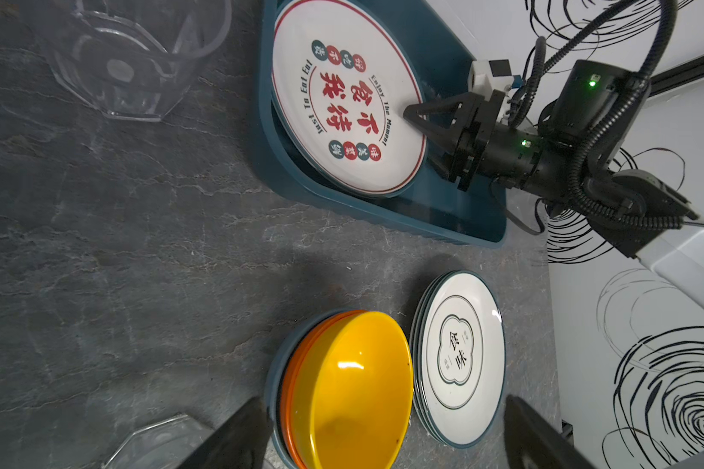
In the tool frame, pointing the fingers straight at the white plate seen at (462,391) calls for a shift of 11 cm to the right and 25 cm down.
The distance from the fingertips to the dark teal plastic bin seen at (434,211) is 34 cm.
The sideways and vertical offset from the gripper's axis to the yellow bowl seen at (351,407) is 3 cm to the left and 14 cm down.
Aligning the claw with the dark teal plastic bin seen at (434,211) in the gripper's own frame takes 7 cm to the right and 6 cm down.
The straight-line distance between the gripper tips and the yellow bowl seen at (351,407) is 17 cm.
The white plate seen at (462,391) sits 38 cm from the camera.
